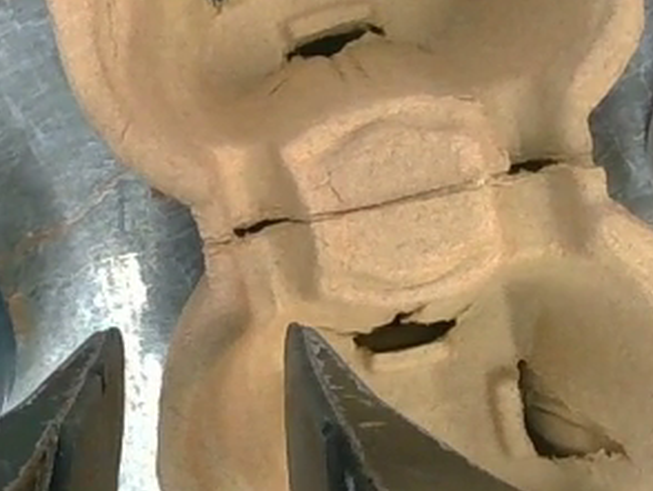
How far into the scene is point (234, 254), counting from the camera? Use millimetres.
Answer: approx. 160 millimetres
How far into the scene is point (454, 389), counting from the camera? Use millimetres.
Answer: approx. 197 millimetres
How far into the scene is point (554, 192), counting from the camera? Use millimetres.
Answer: approx. 156 millimetres
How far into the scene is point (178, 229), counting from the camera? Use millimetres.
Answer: approx. 218 millimetres
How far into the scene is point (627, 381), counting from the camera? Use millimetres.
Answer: approx. 161 millimetres
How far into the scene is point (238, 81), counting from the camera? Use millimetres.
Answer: approx. 180 millimetres
